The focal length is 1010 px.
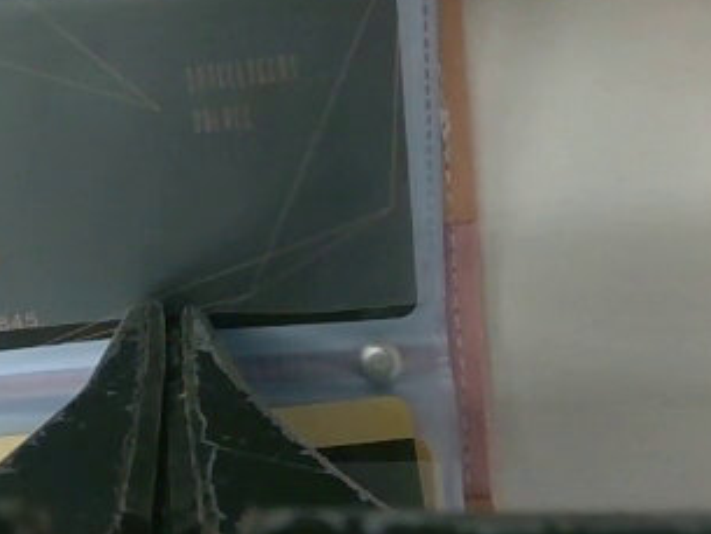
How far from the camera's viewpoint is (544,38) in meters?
0.146

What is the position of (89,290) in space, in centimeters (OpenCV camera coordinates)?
(-3.9, 0.3, 14.4)

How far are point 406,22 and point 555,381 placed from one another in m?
0.059

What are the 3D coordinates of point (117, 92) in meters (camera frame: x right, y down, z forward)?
(-0.032, -0.023, 0.131)

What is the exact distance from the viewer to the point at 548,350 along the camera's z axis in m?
0.156

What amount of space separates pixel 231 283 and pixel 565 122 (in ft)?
0.172

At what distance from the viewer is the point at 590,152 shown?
150mm

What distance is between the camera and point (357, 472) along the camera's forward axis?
0.144 m

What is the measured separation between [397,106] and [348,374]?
41 mm

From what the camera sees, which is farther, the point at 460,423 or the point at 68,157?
the point at 460,423

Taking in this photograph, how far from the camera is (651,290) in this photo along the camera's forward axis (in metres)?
0.155

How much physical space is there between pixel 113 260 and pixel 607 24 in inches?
3.02

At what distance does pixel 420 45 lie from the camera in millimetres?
132

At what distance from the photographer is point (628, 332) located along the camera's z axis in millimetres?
156

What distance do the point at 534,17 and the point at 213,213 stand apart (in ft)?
0.173

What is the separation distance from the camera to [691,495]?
6.37 inches

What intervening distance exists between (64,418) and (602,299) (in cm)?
8.7

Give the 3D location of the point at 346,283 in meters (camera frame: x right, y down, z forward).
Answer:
(-0.002, 0.002, 0.146)

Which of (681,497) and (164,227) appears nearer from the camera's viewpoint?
(164,227)

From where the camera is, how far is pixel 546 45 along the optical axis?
0.480ft

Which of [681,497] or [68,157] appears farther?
[681,497]
